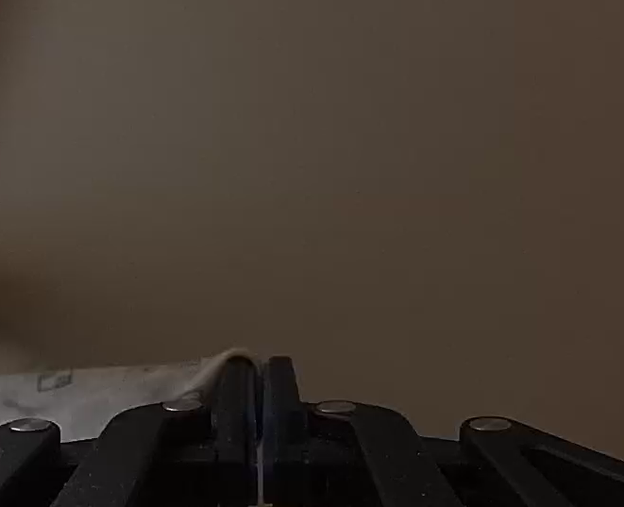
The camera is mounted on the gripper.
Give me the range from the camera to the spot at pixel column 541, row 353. About 14.6 inches
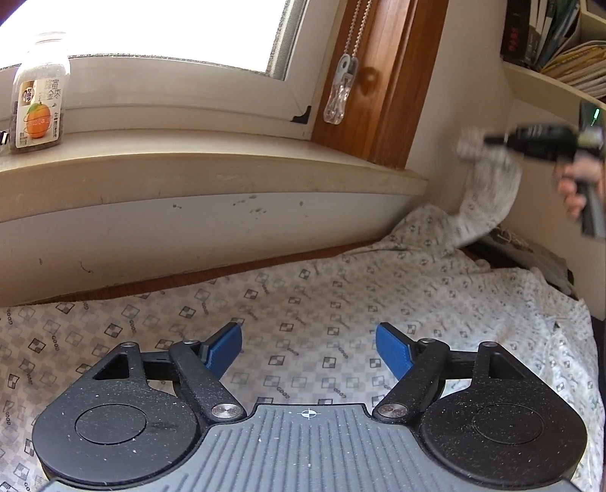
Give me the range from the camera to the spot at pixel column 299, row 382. About 6.2 inches
